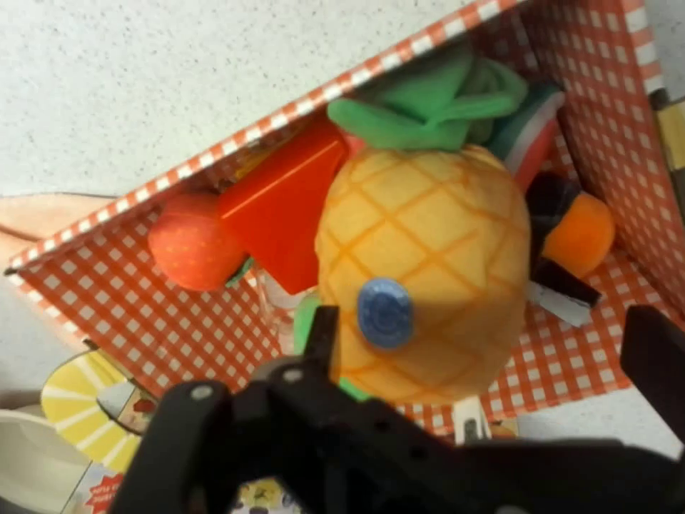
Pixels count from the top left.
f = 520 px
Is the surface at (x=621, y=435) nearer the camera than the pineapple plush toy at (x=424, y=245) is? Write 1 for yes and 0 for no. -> 0
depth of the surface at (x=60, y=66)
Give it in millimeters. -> 287 mm.
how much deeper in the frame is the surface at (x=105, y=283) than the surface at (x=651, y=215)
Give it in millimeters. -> The gap is 72 mm.
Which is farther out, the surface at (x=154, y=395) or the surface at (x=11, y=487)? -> I think the surface at (x=11, y=487).
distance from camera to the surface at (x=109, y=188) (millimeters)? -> Roughly 328 mm from the viewpoint.
